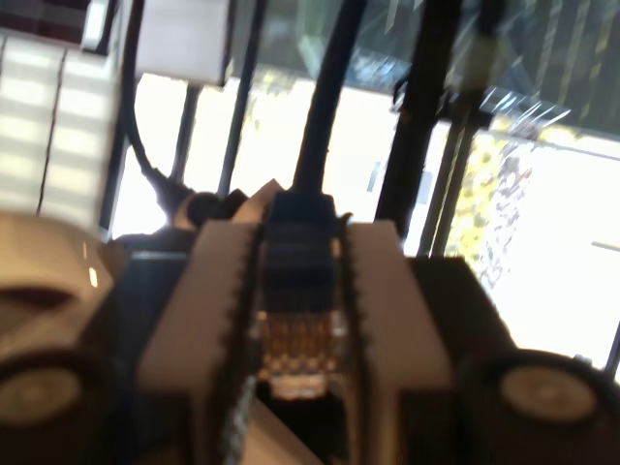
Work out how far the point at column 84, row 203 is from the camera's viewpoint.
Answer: 8.0 ft.
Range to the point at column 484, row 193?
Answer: 9.8 ft.
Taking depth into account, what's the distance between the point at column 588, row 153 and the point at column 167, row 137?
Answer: 6.3 ft.
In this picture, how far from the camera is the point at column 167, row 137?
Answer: 8.3 ft.
